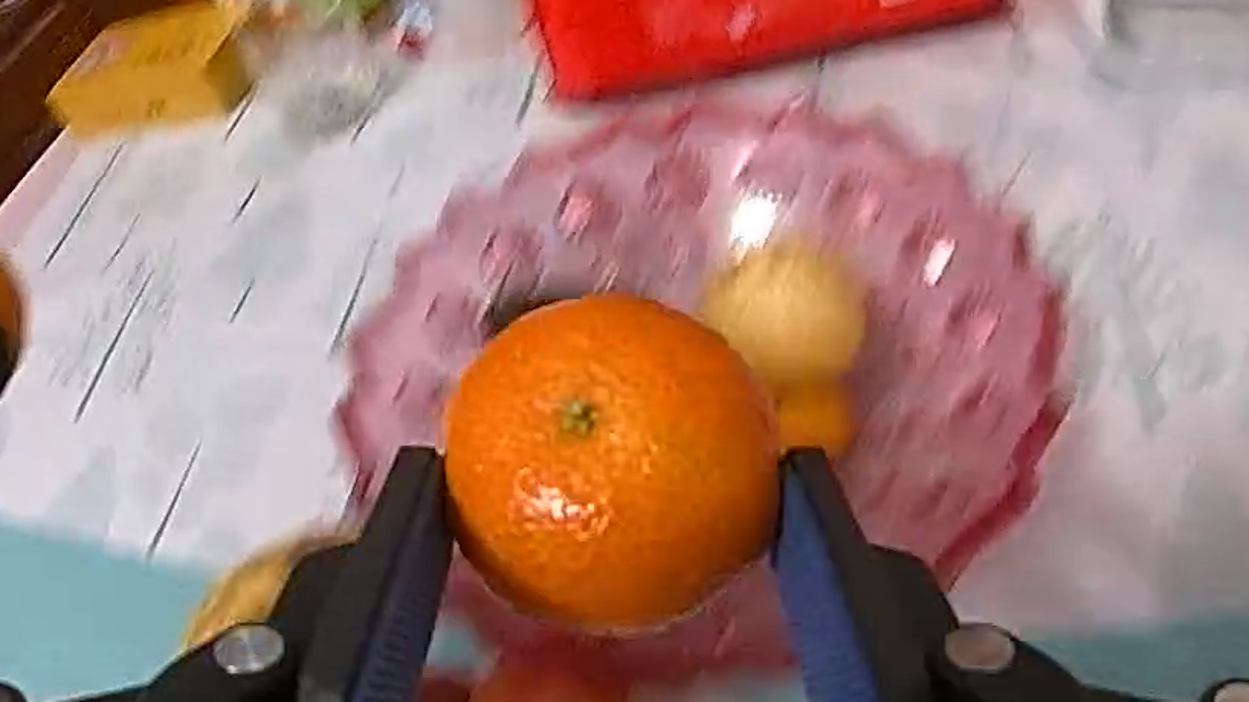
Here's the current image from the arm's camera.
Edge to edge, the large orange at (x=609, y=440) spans 4 centimetres.
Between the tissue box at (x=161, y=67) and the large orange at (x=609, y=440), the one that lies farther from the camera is the tissue box.
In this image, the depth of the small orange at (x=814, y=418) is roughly 34 centimetres.
